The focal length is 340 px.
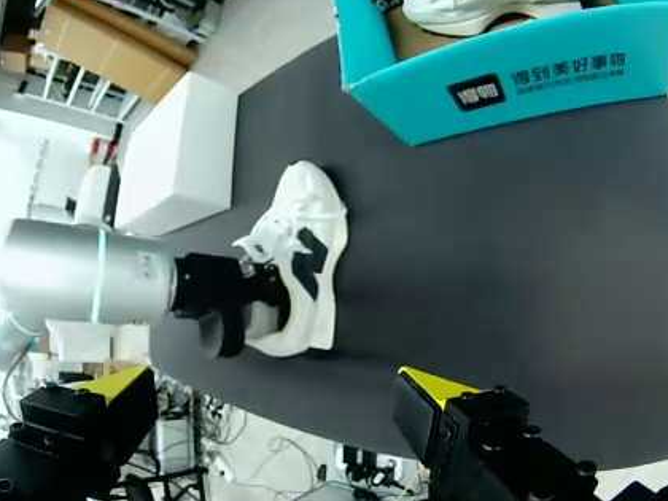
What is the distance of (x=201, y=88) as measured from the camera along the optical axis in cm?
64.2

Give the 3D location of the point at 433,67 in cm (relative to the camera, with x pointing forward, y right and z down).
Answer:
(27.9, 10.1, -17.2)

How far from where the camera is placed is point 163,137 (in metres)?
0.657

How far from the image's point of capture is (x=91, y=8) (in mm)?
1889

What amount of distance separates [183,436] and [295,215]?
6.335ft

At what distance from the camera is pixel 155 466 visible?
1559mm

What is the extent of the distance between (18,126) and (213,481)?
16.480 ft

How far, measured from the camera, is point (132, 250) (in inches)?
11.11

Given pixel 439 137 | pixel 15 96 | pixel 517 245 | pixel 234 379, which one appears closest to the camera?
pixel 517 245

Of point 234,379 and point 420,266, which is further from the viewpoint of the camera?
point 234,379

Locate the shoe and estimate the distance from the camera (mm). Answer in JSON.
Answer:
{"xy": [299, 263], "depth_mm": 445}

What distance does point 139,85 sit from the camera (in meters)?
2.899

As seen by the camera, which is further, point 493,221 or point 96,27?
point 96,27

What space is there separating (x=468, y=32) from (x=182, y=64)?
3.426 m

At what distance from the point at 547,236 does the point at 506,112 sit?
14.7 cm

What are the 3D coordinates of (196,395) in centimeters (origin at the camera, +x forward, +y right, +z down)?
(183.9, -83.2, 91.3)

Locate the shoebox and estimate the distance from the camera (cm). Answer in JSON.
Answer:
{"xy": [530, 77], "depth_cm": 26.8}

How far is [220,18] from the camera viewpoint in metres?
2.739

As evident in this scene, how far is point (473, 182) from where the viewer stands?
0.385m
